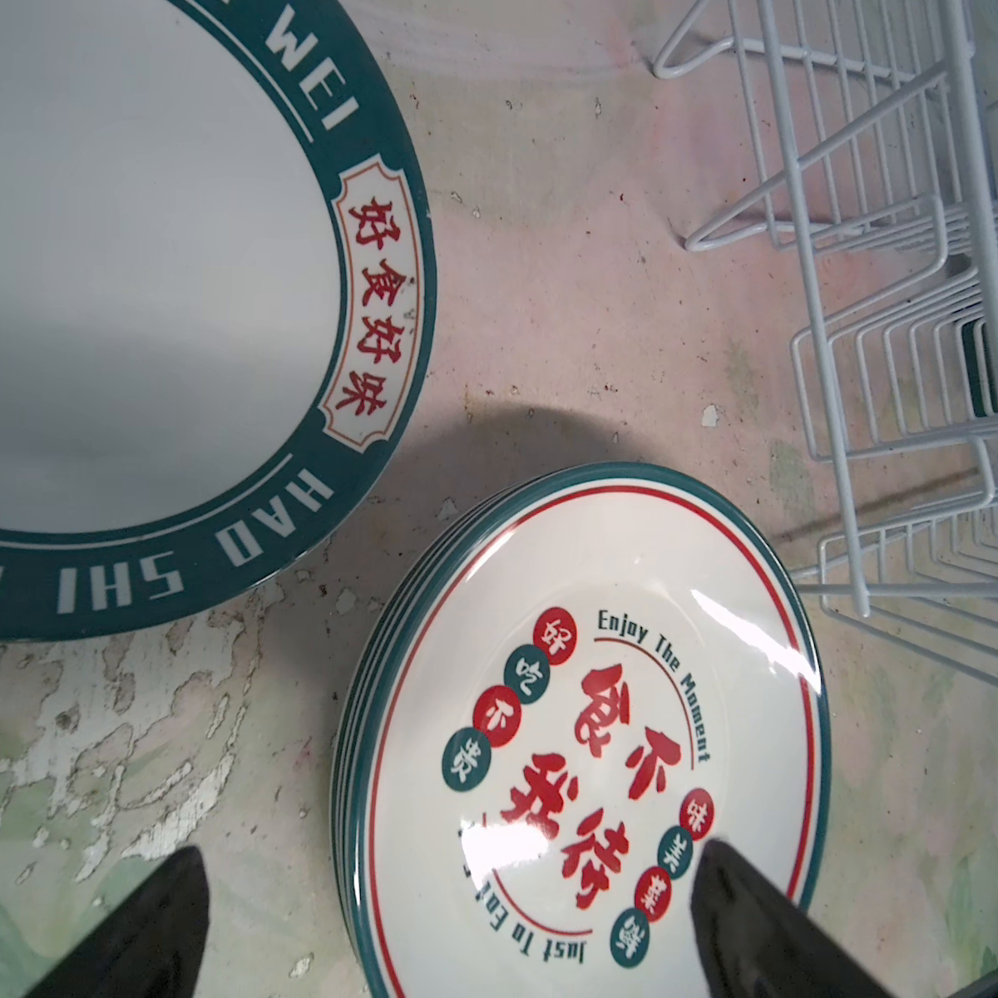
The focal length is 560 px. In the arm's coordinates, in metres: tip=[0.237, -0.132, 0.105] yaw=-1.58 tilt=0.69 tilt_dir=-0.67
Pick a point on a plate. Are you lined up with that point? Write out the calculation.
Plate: at (55, 254)
Where the gripper would land if lowered straight down: (329, 758)
Offset right in the image ≈ -0.067 m
Offset up in the image ≈ 0.120 m
Image right, in the arm's axes = (cos(yaw), sin(yaw)) = (cos(-1.58), sin(-1.58)) = (-0.009, -1.000)
Image up, in the arm's axes = (-sin(yaw), cos(yaw)) = (1.000, -0.009)
Move = offset right · image right + offset up · image up = -0.067 · (-0.009, -1.000) + 0.120 · (1.000, -0.009) = (0.121, 0.066) m
New position = tip + move = (0.237, -0.132) + (0.121, 0.066) = (0.358, -0.066) m
Length of the move = √(0.121² + 0.066²) = 0.138 m
Lined up (within 0.02 m)? 0.138 ≥ 0.02, so no
